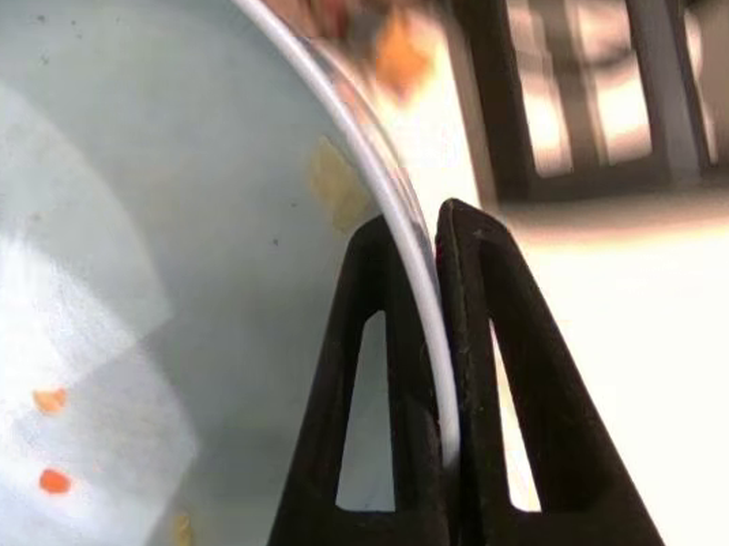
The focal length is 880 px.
Prompt: how far the spot at pixel x=649, y=263 from the spot at pixel x=420, y=63
A. 18 cm
B. 10 cm
Response: B

Prompt: Determine the distance from the spot at pixel x=408, y=115 to the spot at pixel x=596, y=366.
A. 22 cm
B. 10 cm
Response: B

Prompt: How far is the spot at pixel x=649, y=249 from the spot at pixel x=647, y=444?
A. 7 cm
B. 12 cm
Response: A

Prompt: What is the depth value of the spot at pixel x=647, y=444?
A. 48 cm
B. 17 cm
C. 28 cm
Response: C

Prompt: In this photo, does the spot at pixel x=649, y=249 lie less than 65 cm from the point the shot was taken from?
A. No
B. Yes
Response: B

